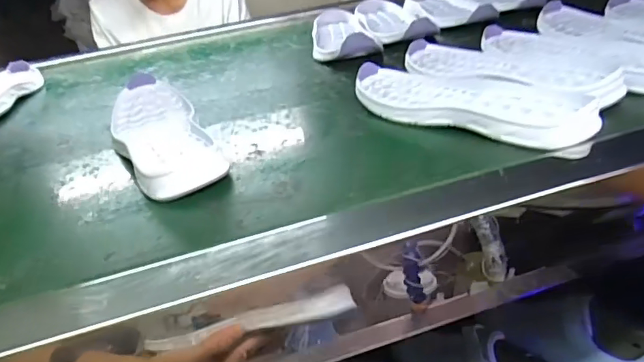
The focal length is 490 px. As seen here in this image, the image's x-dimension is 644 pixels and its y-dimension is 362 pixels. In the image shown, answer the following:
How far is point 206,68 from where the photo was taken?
0.69 m

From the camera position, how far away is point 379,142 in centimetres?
43.2

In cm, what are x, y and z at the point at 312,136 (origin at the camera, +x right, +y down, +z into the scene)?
(-1.0, -4.0, 45.2)

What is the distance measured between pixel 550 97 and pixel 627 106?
74 mm

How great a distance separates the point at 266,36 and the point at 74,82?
311mm

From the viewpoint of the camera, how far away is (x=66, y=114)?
0.59 m

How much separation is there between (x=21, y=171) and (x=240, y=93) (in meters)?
0.25

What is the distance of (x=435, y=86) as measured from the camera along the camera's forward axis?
19.93 inches

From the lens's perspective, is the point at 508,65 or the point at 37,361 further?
the point at 508,65

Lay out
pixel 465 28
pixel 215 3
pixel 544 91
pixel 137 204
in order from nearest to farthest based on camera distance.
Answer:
pixel 137 204, pixel 544 91, pixel 465 28, pixel 215 3

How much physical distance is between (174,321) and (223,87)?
327mm

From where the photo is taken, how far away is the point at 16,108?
0.63 metres

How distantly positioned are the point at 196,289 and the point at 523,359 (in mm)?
439

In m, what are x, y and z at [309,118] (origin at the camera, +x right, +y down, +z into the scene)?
(-0.014, -0.061, 0.491)

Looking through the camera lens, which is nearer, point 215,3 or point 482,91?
point 482,91

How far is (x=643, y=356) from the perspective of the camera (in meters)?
0.59

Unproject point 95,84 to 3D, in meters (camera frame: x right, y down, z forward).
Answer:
(-0.327, -0.138, 0.692)

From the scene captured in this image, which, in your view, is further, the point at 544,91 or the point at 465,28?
the point at 465,28

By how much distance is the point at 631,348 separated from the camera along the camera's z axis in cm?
59.5

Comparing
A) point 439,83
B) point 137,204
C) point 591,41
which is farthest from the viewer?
point 591,41

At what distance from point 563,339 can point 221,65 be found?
0.58 m

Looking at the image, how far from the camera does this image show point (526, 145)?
38.8cm

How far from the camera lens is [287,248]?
291 millimetres
